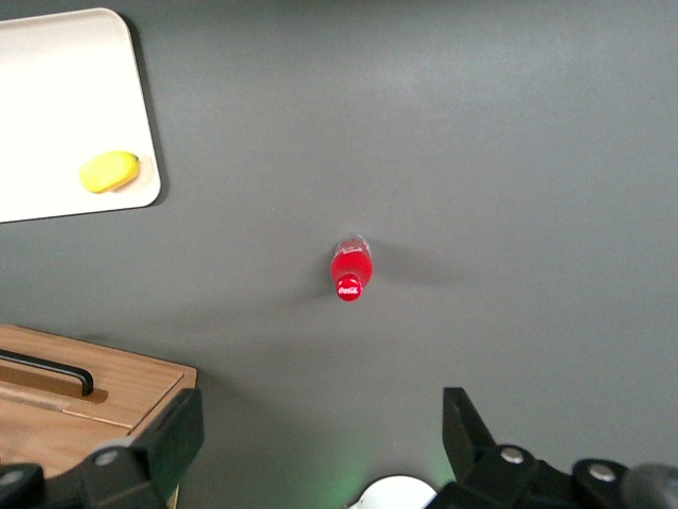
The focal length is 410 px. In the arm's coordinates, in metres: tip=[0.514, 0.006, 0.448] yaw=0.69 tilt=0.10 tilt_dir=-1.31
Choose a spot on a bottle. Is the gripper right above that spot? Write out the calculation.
Bottle: at (351, 267)
Spot straight below the gripper: (350, 224)
Gap right in the picture ≈ 0.004 m
Gap up in the picture ≈ -0.027 m
Picture right, in the arm's axes = (cos(yaw), sin(yaw)) = (cos(0.69), sin(0.69)) = (0.771, 0.637)
Picture up, in the arm's axes = (-sin(yaw), cos(yaw)) = (-0.637, 0.771)
Move = gap right * picture right + gap up * picture up = 0.004 * (0.771, 0.637) + (-0.027) * (-0.637, 0.771) = (0.020, -0.018) m
Target = tip + move = (0.514, 0.006) + (0.020, -0.018) = (0.534, -0.012) m
Length of the move = sqrt(0.020^2 + (-0.018)^2) = 0.027 m
Lined up (within 0.02 m)? 0.027 >= 0.02, so no
